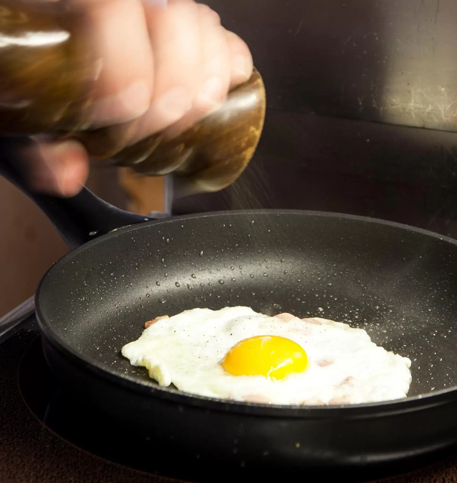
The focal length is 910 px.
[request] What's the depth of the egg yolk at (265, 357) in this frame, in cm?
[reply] That's 41.8 cm.
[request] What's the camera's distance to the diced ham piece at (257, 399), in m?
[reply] About 0.399 m.
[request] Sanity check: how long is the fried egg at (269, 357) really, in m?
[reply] That's around 0.134 m.
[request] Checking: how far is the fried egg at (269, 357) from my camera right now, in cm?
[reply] About 41.8 cm.
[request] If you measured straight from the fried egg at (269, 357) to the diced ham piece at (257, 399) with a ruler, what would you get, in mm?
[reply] 26 mm or so.
